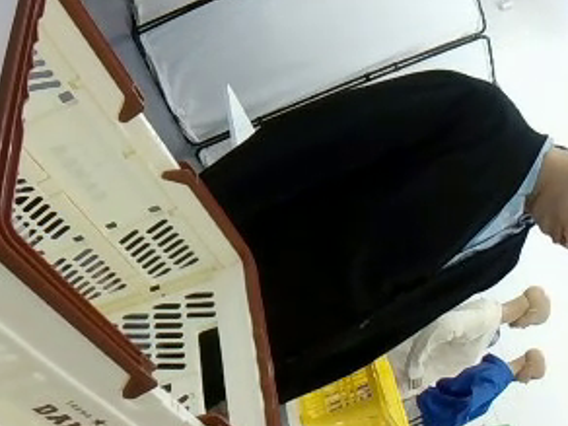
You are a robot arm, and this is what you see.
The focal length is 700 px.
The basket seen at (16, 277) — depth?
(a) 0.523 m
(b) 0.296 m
(b) 0.296 m
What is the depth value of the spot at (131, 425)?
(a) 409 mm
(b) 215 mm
(a) 409 mm
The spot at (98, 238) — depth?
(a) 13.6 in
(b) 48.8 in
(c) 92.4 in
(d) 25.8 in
(d) 25.8 in
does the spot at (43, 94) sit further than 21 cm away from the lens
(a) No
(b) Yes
(b) Yes
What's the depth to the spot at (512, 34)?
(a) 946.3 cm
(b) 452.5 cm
(b) 452.5 cm
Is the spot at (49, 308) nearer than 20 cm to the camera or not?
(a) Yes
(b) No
(b) No
